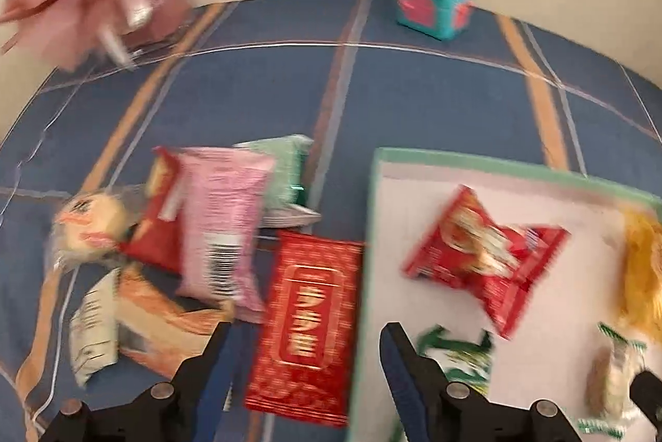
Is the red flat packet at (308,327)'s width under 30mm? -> No
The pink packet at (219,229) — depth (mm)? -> 164
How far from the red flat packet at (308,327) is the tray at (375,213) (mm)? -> 86
